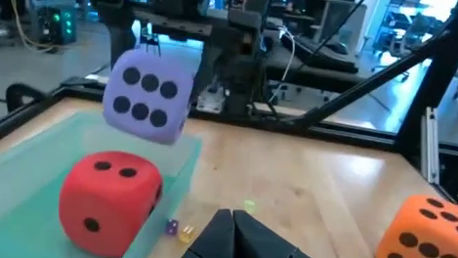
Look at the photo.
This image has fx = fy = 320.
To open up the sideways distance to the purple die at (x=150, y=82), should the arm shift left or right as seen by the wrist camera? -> right
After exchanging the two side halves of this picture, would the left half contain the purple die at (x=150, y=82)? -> no
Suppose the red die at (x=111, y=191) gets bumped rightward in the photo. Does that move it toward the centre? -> yes
